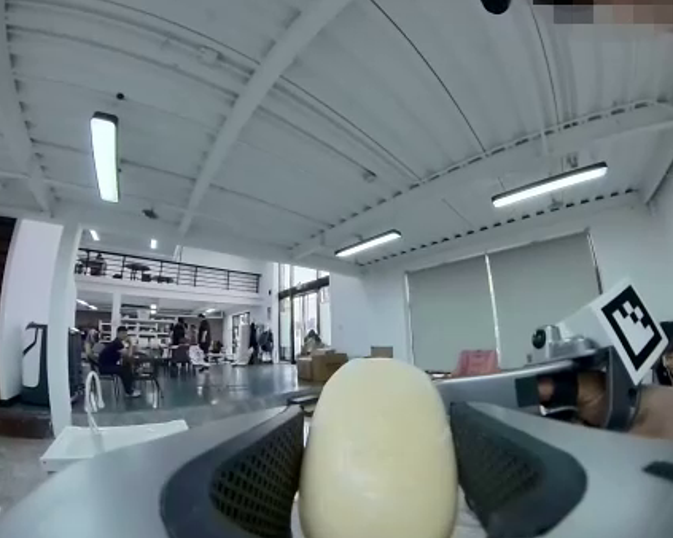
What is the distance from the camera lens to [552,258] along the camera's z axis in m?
2.881

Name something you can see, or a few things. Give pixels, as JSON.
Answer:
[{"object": "soap", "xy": [377, 465]}]

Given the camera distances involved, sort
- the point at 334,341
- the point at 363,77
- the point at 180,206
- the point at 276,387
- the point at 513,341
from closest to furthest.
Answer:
the point at 363,77 → the point at 180,206 → the point at 513,341 → the point at 276,387 → the point at 334,341

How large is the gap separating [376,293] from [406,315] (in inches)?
34.92

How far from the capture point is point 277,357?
6.654 m

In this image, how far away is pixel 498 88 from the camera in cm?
127.5

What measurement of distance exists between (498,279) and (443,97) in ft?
10.450

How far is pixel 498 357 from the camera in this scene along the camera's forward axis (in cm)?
331.0

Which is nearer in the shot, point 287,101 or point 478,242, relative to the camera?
point 287,101

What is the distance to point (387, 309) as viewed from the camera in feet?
16.269

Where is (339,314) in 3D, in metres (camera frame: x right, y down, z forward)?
(0.067, 1.131, 5.916)

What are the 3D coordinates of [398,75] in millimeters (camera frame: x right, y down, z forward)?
(367, -1300, 1344)

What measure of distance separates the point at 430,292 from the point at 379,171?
2.867 m

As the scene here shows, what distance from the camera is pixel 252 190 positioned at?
2.658 m

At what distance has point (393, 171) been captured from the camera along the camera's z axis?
7.697 ft

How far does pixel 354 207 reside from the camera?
310.2 cm

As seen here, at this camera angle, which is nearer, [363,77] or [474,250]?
[363,77]

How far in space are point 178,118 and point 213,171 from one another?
0.537 meters
